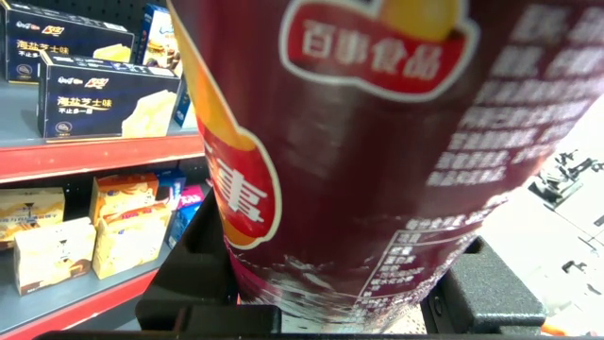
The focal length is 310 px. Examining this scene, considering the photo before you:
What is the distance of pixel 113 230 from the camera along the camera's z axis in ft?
1.992

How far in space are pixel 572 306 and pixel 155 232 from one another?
4.925 ft

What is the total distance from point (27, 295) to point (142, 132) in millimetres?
445

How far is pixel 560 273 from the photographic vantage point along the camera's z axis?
4.408ft

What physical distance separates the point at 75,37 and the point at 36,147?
19.0cm

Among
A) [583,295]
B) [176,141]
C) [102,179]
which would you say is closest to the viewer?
[176,141]

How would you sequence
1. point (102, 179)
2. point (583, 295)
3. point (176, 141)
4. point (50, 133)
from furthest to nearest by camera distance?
point (583, 295), point (102, 179), point (176, 141), point (50, 133)

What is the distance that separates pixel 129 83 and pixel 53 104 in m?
0.086

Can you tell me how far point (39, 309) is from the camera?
1.957 feet

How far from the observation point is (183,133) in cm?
51.6

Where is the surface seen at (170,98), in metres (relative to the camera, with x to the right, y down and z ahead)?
(-0.189, -0.104, 0.456)

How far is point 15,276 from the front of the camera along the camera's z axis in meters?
0.591

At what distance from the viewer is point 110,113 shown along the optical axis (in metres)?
0.410

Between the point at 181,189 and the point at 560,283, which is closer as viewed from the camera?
the point at 181,189

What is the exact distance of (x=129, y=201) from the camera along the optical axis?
0.683 m

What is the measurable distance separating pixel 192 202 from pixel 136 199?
0.183m

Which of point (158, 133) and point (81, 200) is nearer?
point (158, 133)

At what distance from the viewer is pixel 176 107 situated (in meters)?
0.527

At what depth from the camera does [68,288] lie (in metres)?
0.646

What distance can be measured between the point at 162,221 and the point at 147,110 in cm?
33.0

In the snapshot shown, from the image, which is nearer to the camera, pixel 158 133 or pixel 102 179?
pixel 158 133

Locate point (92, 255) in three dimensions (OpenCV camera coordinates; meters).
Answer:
(-0.446, 0.187, 0.671)

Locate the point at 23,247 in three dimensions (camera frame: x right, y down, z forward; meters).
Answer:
(-0.472, 0.135, 0.531)
